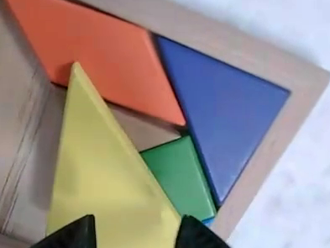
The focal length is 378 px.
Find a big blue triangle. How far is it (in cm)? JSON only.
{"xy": [225, 112], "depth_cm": 12.9}
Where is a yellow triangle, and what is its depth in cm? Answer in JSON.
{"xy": [99, 179], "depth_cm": 13.5}
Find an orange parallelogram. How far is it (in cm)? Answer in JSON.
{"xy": [91, 44], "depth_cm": 12.1}
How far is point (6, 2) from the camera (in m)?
0.121
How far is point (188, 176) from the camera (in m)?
0.139
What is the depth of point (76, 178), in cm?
13.6
